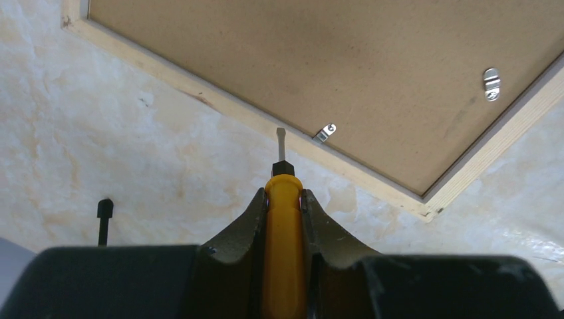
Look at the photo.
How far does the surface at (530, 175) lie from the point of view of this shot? I'd estimate 0.223 metres.
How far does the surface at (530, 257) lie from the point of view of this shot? I'd estimate 0.258 metres.
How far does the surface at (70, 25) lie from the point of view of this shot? I'd estimate 0.221 metres.
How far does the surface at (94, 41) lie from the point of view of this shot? I'd estimate 0.225 metres.
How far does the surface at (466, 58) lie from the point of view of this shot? I'd estimate 0.186 metres.
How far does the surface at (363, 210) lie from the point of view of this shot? I'd estimate 0.270 metres.
